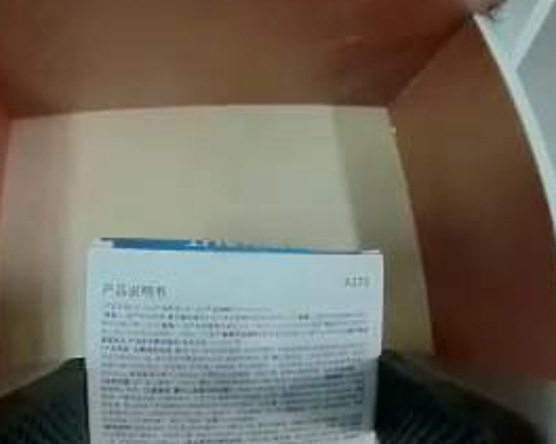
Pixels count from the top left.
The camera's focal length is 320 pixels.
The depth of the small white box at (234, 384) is 76 mm.
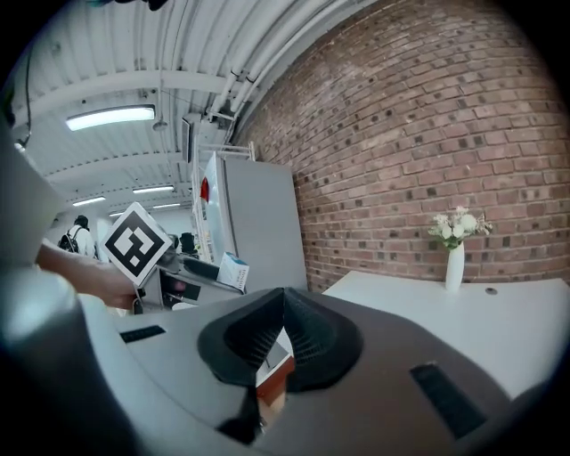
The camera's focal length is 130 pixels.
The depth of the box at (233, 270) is 192 mm.
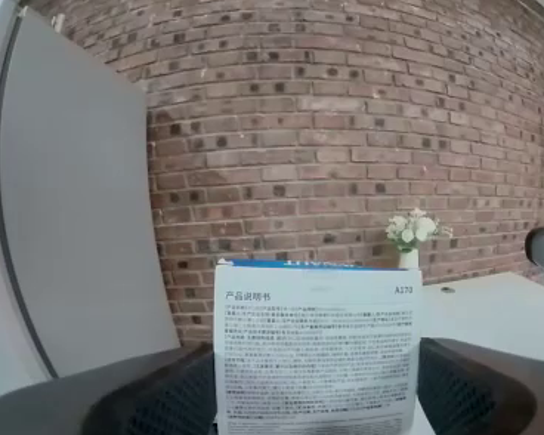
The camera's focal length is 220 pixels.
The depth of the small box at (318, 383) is 68 mm.
